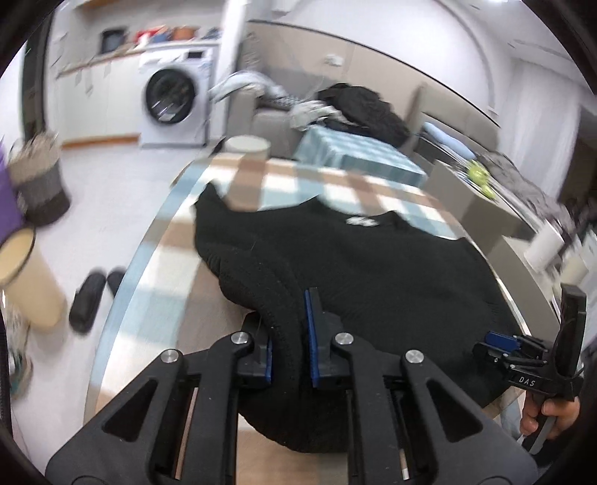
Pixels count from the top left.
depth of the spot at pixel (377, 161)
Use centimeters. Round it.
123
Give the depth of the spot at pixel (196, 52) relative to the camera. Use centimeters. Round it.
150
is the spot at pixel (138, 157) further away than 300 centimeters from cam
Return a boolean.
False
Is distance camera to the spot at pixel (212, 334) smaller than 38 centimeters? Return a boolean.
True
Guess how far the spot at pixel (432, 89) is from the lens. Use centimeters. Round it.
213
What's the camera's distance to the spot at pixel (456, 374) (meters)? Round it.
0.17
